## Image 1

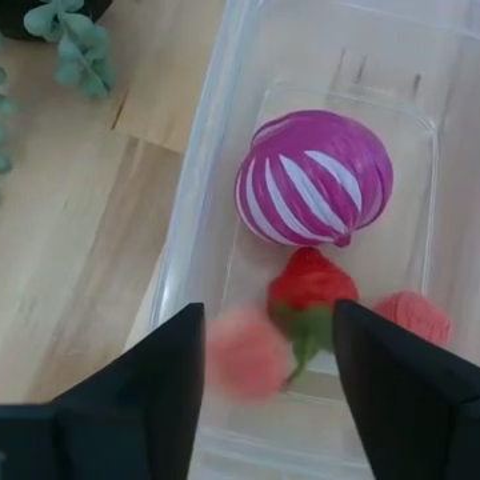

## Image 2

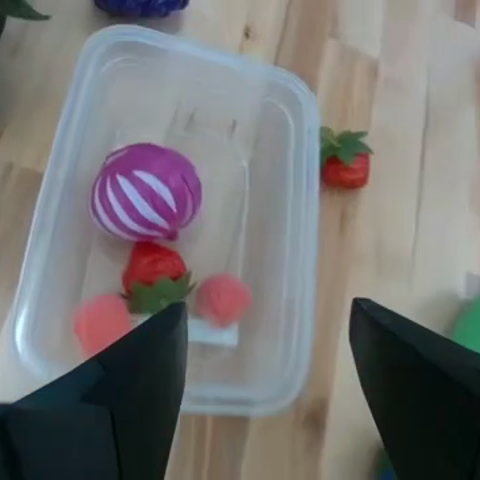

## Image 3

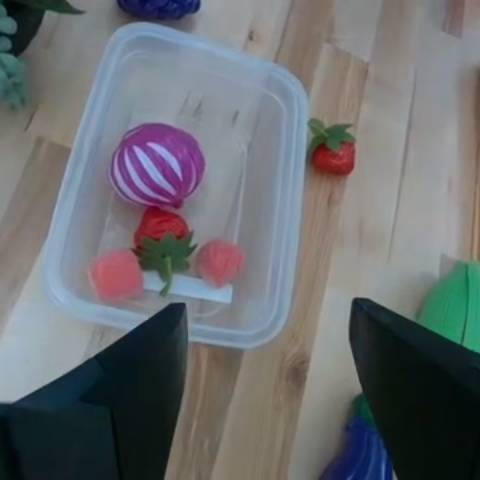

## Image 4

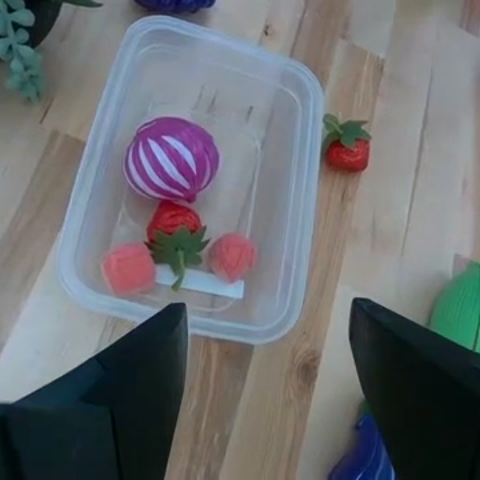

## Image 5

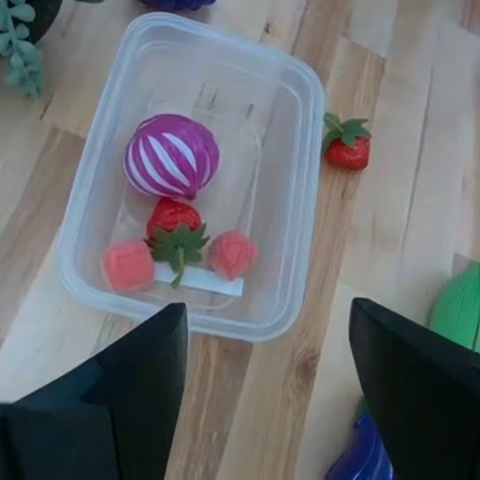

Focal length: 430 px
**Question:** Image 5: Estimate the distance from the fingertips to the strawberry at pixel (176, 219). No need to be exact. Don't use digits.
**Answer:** One hundred thirty-seven millimetres

